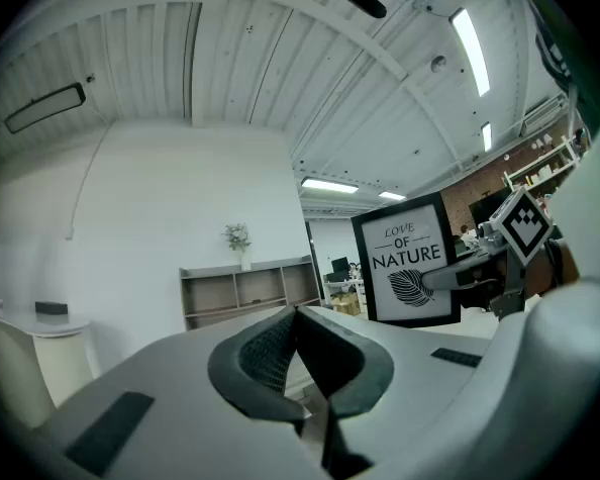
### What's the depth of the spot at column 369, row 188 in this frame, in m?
4.160 m.

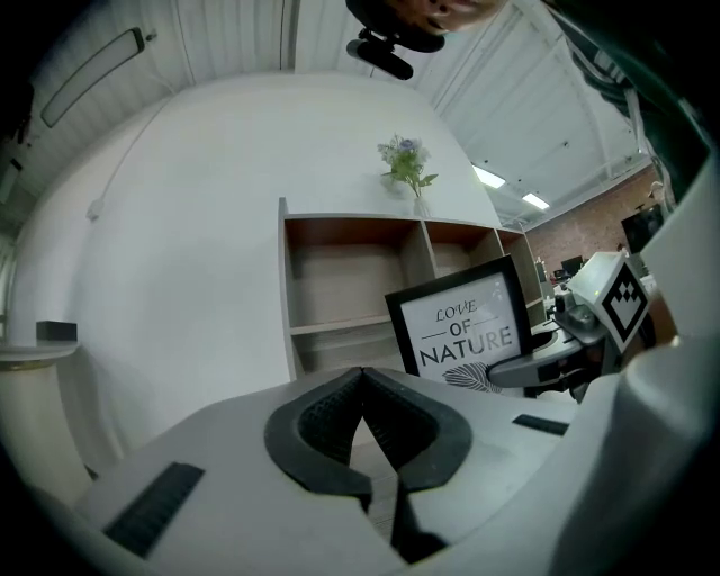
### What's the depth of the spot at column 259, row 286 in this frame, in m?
0.430 m.

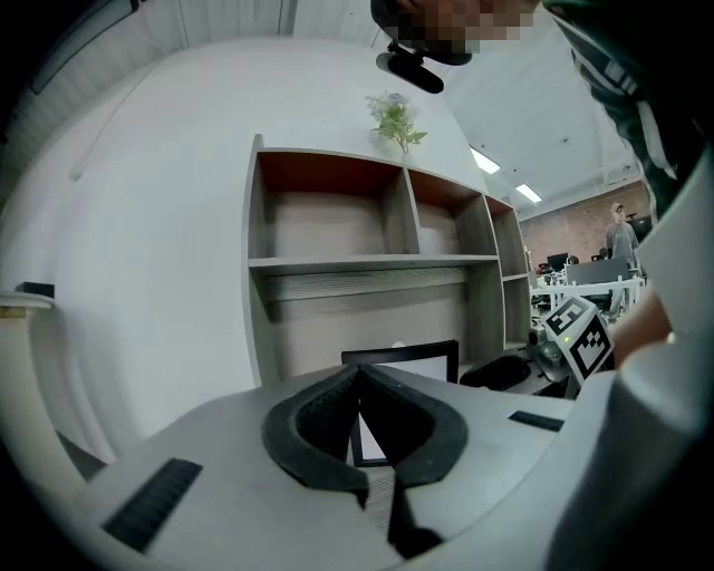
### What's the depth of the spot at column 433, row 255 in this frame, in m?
0.375 m.

